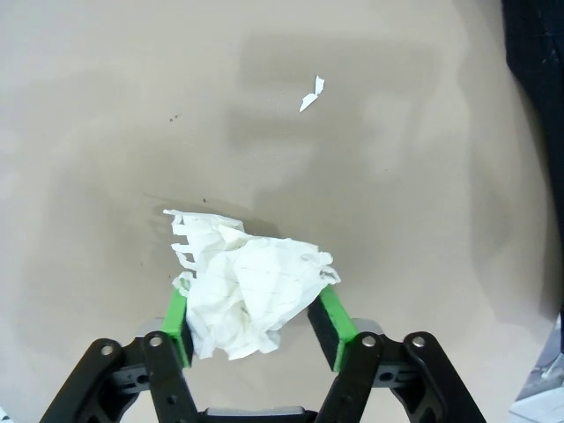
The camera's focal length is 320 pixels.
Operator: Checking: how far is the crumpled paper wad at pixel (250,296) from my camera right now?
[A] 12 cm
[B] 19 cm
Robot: [A] 12 cm
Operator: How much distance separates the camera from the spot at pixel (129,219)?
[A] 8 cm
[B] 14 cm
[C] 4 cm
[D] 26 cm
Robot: [B] 14 cm
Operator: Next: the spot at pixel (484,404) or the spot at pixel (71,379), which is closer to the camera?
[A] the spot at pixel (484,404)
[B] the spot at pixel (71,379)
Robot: [B] the spot at pixel (71,379)
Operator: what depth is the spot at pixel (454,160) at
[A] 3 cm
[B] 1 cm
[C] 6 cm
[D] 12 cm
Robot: [D] 12 cm
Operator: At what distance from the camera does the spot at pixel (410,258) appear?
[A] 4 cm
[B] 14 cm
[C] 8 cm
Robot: [B] 14 cm
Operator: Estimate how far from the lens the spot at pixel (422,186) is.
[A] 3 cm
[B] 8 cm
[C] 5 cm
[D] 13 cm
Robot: [D] 13 cm
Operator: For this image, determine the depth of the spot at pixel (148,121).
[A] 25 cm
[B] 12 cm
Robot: [B] 12 cm
